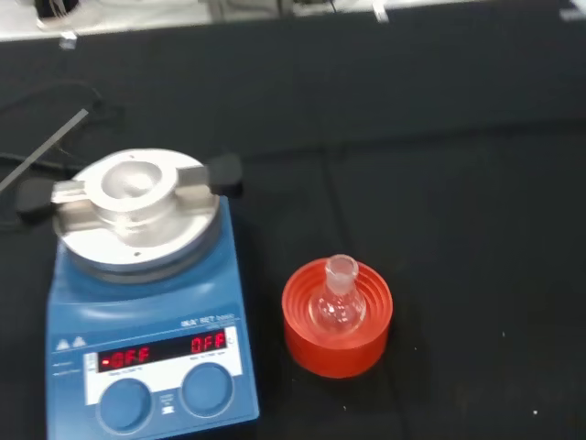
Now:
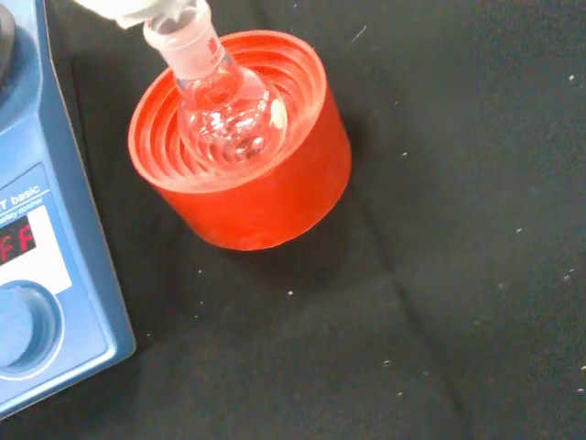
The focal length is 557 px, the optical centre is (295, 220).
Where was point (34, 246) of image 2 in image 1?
[225, 346]
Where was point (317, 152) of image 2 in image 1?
[378, 340]
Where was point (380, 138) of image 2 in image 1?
[402, 334]
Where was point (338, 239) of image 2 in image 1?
[373, 385]
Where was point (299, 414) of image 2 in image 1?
out of view
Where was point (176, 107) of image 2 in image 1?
[305, 288]
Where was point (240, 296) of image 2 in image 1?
[316, 401]
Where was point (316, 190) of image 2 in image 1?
[370, 357]
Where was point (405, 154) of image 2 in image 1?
[416, 348]
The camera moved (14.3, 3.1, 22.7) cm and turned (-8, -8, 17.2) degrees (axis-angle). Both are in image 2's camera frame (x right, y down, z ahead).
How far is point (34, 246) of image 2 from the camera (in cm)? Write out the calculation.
Match in image 1: (225, 346)
Lens distortion: small
With the camera's turn undone = (225, 346) rotated by (8, 8, -17.2) degrees = (331, 270)
Parallax in x = 331 − 34 = 297 px
Pixels from centre = 331 − 295 = 36 px
Depth = (focal length × move right − pixels from centre × move ahead) / parallax = (557 × 14.3 − 36 × 22.7) / 297 = (7965.1 − 817.2) / 297 = 7147.9 / 297 = 24.1 cm
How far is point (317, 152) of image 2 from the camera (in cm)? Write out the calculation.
Match in image 1: (378, 340)
Lens distortion: small
With the camera's turn undone = (378, 340) rotated by (8, 8, -17.2) degrees = (478, 222)
Parallax in x = 478 − 317 = 161 px
Pixels from centre = 478 − 295 = 183 px
Depth = (focal length × move right − pixels from centre × move ahead) / parallax = (557 × 14.3 − 183 × 22.7) / 161 = (7965.1 − 4154.1) / 161 = 3811 / 161 = 23.7 cm
